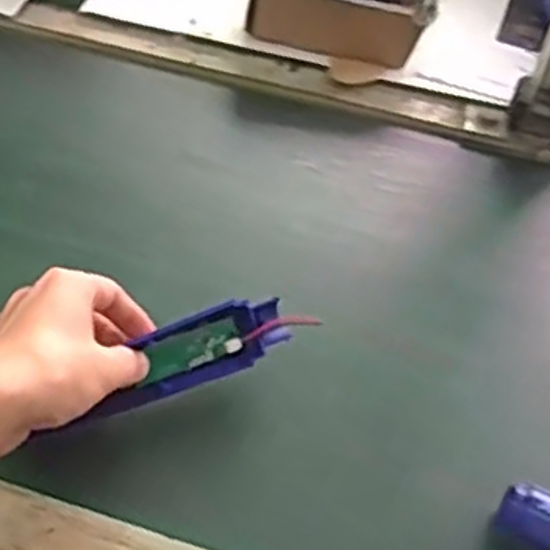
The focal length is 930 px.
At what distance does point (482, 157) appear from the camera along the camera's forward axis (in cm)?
78.5

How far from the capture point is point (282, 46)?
0.80 metres

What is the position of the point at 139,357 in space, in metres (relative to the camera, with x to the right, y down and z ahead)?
(-0.075, 0.045, 0.519)

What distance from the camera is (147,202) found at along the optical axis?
0.68 metres

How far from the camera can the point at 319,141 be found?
0.77 m

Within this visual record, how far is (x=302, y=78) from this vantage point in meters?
0.79

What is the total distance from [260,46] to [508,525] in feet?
1.49

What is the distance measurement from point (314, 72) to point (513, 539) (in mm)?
416

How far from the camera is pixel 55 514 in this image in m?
0.49

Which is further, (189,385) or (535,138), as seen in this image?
(535,138)

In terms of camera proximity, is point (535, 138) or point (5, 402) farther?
point (535, 138)

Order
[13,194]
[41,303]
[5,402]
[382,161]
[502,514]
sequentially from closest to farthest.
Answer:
1. [5,402]
2. [41,303]
3. [502,514]
4. [13,194]
5. [382,161]

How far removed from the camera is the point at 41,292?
468 mm

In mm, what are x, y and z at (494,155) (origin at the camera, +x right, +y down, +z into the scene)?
(179, -99, 782)

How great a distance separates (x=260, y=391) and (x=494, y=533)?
5.66 inches

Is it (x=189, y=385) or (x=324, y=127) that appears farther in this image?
(x=324, y=127)

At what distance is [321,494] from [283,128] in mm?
337

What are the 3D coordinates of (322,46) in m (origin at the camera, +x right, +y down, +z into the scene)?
(0.041, -0.197, 0.792)

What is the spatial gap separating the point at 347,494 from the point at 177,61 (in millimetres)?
410

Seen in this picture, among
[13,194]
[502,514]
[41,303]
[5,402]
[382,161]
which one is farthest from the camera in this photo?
[382,161]

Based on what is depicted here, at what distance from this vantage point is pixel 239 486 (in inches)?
21.13

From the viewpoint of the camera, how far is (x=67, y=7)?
81.4 centimetres

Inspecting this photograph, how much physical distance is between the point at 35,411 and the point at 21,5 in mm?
497
